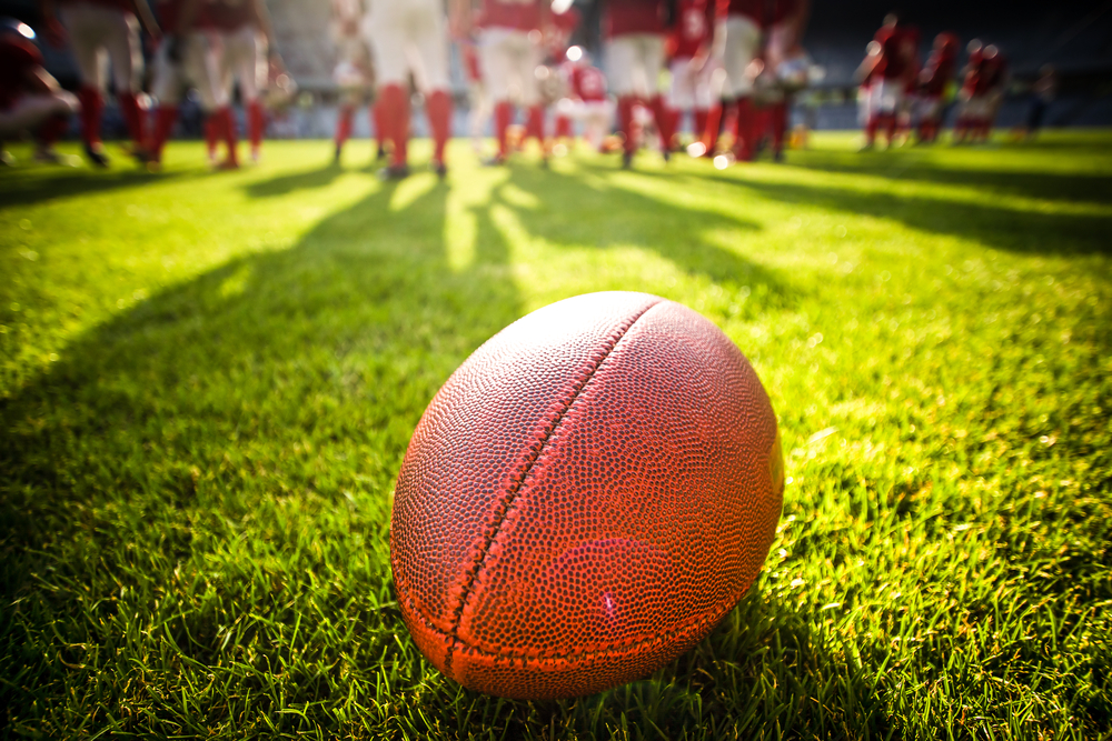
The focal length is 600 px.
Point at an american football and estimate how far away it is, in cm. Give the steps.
Position in the image: (584, 499)
Edge pixels: (444, 672), (721, 332)
Span in the image = √((721 - 444)² + (672 - 332)²) = 439 px
Physical span ≈ 21.0 cm
Distance from the camera = focal length × physical span / span in the image = 600 × 21.0 / 439 = 28.7 cm
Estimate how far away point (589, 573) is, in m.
0.275
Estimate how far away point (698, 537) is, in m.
0.286
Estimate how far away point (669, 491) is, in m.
0.285
